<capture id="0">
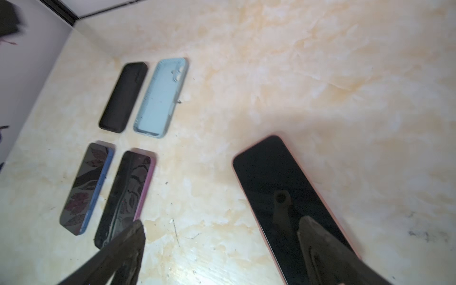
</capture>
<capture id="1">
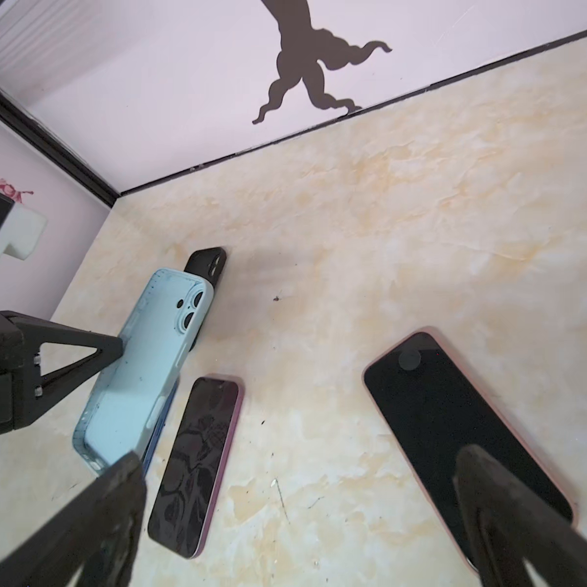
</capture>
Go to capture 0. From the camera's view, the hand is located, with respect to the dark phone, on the right.
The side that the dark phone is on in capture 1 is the left.
